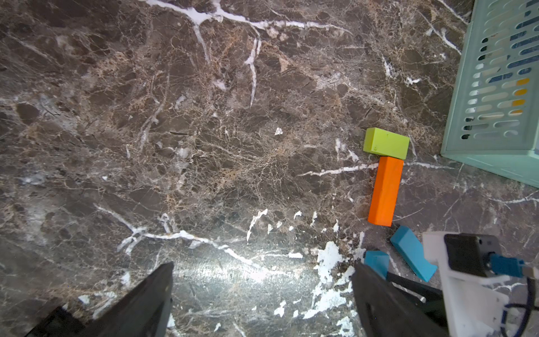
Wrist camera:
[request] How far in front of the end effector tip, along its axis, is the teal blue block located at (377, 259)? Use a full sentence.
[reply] The remaining forward travel before the fingers are even with the teal blue block located at (377, 259) is 11.8 centimetres.
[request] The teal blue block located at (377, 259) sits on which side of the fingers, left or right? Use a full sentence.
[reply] For alignment with the teal blue block located at (377, 259), the direction of travel is right.
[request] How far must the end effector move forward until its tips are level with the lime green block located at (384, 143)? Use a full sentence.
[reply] Depth-wise, along the approach, the lime green block located at (384, 143) lies in front of the fingers by 17.8 centimetres.
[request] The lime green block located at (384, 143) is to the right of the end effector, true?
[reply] yes
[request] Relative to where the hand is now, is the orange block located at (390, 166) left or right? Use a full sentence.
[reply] To center on the orange block located at (390, 166), the arm must translate right.
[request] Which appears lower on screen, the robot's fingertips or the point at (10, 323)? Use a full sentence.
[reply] The point at (10, 323) is lower in the photo.
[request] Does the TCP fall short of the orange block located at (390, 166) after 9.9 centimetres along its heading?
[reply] yes
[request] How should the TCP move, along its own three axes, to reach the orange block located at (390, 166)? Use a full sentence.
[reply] The TCP reaches the orange block located at (390, 166) after a tool-frame translation of 17.3 centimetres right, 2.6 centimetres down and 16.9 centimetres forward.
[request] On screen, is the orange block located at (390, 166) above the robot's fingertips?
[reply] Yes.
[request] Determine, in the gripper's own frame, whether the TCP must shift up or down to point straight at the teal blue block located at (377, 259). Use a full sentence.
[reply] In the gripper frame, pointing straight at the teal blue block located at (377, 259) requires the gripper to move down.
